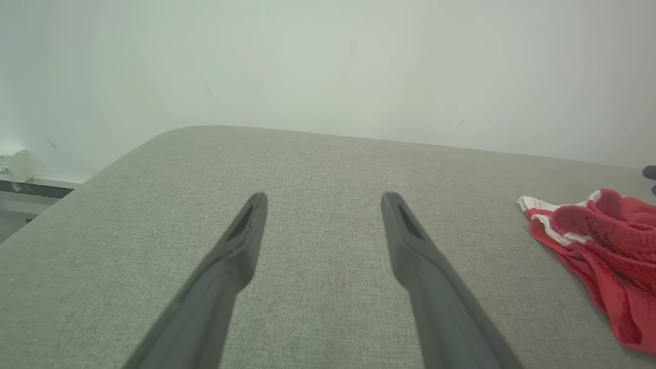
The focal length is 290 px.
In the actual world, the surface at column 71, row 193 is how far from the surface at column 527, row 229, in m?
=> about 0.521 m
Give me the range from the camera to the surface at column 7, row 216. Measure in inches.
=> about 25.5 in
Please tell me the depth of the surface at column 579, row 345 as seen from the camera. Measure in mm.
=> about 201 mm
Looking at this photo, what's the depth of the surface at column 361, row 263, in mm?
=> about 247 mm
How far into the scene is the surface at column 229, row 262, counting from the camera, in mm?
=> about 78 mm
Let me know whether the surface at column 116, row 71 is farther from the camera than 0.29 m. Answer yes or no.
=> yes
